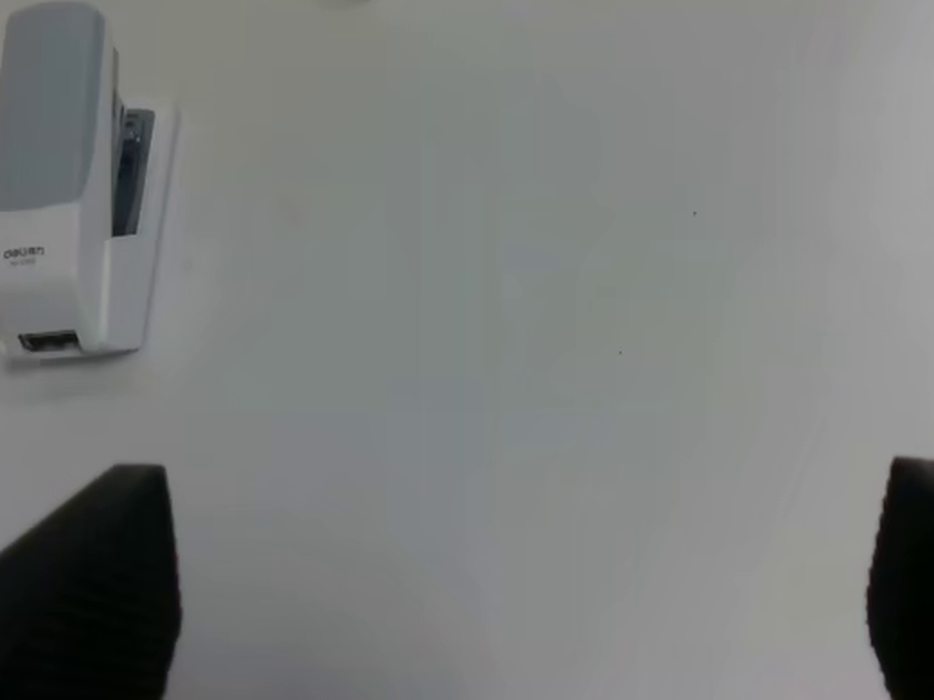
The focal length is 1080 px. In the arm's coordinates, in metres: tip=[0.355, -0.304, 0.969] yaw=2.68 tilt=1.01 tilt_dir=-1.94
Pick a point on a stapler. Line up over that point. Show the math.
Stapler: at (70, 209)
Spot straight below the gripper: below the image
Gap right in the image ~ -0.178 m
Gap up in the image ~ 0.197 m
Image right, in the arm's axes = (cos(yaw), sin(yaw)) = (cos(2.68), sin(2.68)) = (-0.895, 0.445)
Image up, in the arm's axes = (-sin(yaw), cos(yaw)) = (-0.445, -0.895)
Move = gap right * image right + gap up * image up = -0.178 * (-0.895, 0.445) + 0.197 * (-0.445, -0.895) = (0.072, -0.256) m
Goal = tip + move = (0.355, -0.304) + (0.072, -0.256) = (0.427, -0.560) m
Length of the move = sqrt(0.072**2 + (-0.256)**2) = 0.266 m
Already lined up (within 0.02 m)? 0.266 >= 0.02, so no
